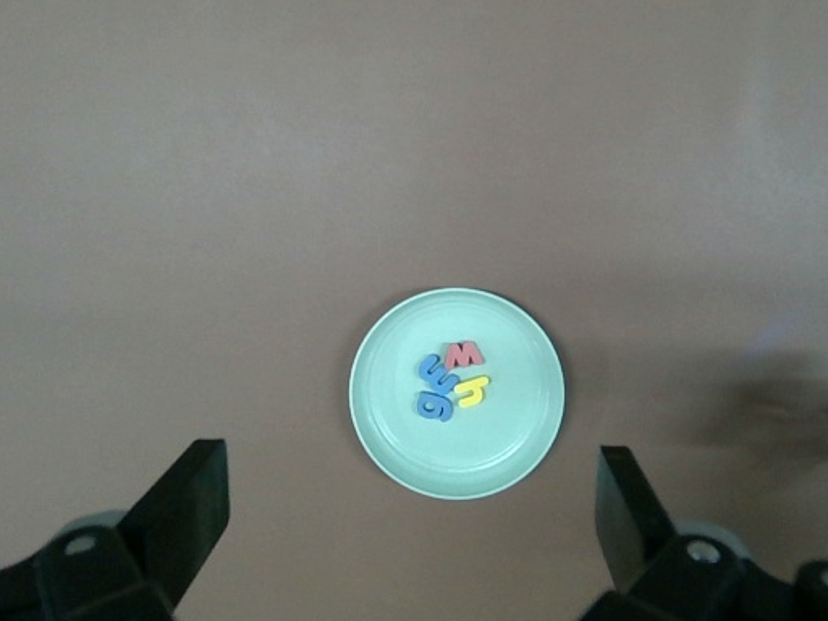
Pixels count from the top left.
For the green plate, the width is 0.201 meters.
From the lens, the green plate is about 0.600 meters away.
